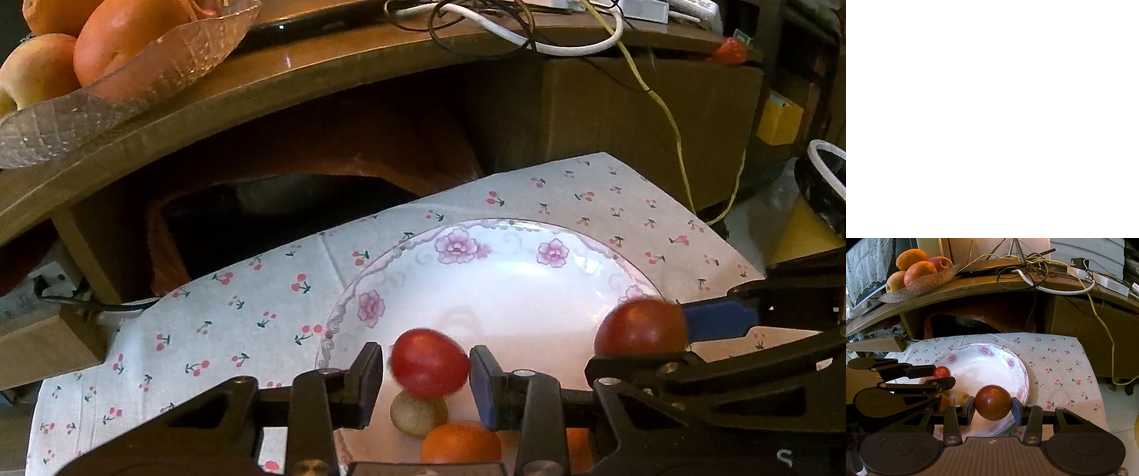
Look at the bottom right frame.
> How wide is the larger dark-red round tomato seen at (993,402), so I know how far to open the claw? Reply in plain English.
The real-world width of the larger dark-red round tomato seen at (993,402) is close to 3.7 centimeters.
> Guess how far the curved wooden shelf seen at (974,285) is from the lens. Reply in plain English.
From the lens, the curved wooden shelf seen at (974,285) is about 23.5 centimeters away.
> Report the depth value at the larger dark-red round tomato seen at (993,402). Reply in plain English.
Looking through the camera, the larger dark-red round tomato seen at (993,402) is about 12.1 centimeters away.
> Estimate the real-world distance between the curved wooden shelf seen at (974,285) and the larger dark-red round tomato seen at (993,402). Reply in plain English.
The larger dark-red round tomato seen at (993,402) lies at a distance from the curved wooden shelf seen at (974,285) of about 22.9 centimeters.
